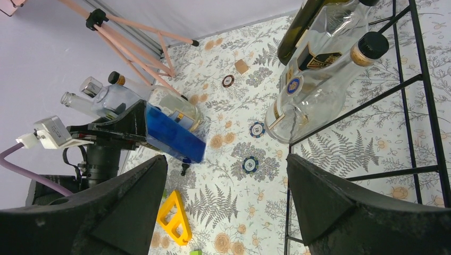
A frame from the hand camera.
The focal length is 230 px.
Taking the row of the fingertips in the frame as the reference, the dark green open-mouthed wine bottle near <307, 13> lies above it.
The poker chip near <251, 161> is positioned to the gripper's right.
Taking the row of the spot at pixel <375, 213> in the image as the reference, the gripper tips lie above it.
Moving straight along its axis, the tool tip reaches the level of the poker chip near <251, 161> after 19.4 cm.
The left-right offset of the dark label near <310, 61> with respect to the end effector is 13.2 cm to the right.
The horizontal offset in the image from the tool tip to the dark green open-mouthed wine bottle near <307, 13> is 13.8 cm to the right.
